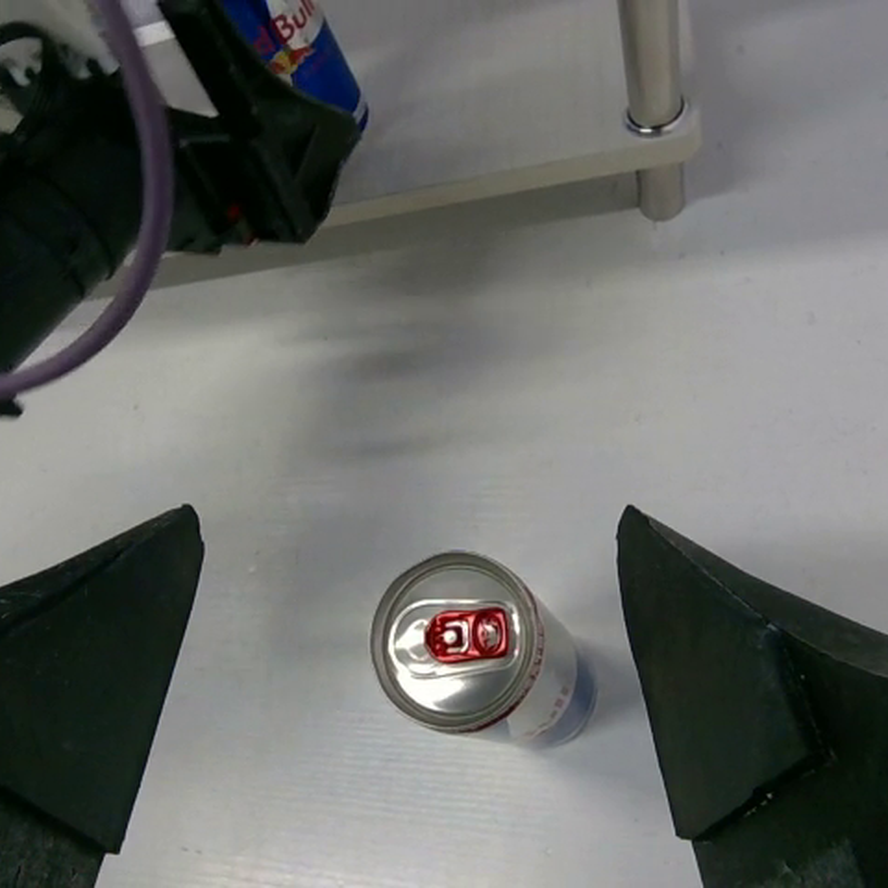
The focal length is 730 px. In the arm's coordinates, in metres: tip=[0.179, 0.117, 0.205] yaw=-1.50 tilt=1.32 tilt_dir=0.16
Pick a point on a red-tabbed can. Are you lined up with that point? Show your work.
Red-tabbed can: pixel (472, 657)
Going straight down, the gripper lands at: (499, 604)
Offset right in the image ≈ -0.008 m
Offset up in the image ≈ -0.014 m
Image right, in the arm's axes = (cos(yaw), sin(yaw)) = (cos(-1.50), sin(-1.50)) = (0.071, -0.997)
Image up, in the arm's axes = (-sin(yaw), cos(yaw)) = (0.997, 0.071)
Move = offset right · image right + offset up · image up = -0.008 · (0.071, -0.997) + (-0.014) · (0.997, 0.071) = (-0.015, 0.007) m
New position = tip + move = (0.179, 0.117) + (-0.015, 0.007) = (0.164, 0.124) m
Distance to move = √((-0.015)² + 0.007²) = 0.017 m
Lined up (within 0.02 m)? 0.017 < 0.02, so yes
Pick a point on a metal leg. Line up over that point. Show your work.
Metal leg: pixel (648, 106)
Going straight down, the gripper lands at: (499, 604)
Offset right in the image ≈ 0.066 m
Offset up in the image ≈ 0.239 m
Image right, in the arm's axes = (cos(yaw), sin(yaw)) = (cos(-1.50), sin(-1.50)) = (0.071, -0.997)
Image up, in the arm's axes = (-sin(yaw), cos(yaw)) = (0.997, 0.071)
Move = offset right · image right + offset up · image up = 0.066 · (0.071, -0.997) + 0.239 · (0.997, 0.071) = (0.243, -0.049) m
New position = tip + move = (0.179, 0.117) + (0.243, -0.049) = (0.422, 0.068) m
Distance to move = √(0.243² + (-0.049)²) = 0.248 m
Lined up before the move (within 0.02 m)? 0.248 ≥ 0.02, so no
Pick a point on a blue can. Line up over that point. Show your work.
Blue can: pixel (291, 36)
Going straight down, the gripper lands at: (499, 604)
Offset right in the image ≈ -0.092 m
Offset up in the image ≈ 0.278 m
Image right, in the arm's axes = (cos(yaw), sin(yaw)) = (cos(-1.50), sin(-1.50)) = (0.071, -0.997)
Image up, in the arm's axes = (-sin(yaw), cos(yaw)) = (0.997, 0.071)
Move = offset right · image right + offset up · image up = -0.092 · (0.071, -0.997) + 0.278 · (0.997, 0.071) = (0.271, 0.111) m
New position = tip + move = (0.179, 0.117) + (0.271, 0.111) = (0.450, 0.228) m
Distance to move = √(0.271² + 0.111²) = 0.293 m
Lined up before the move (within 0.02 m)? 0.293 ≥ 0.02, so no
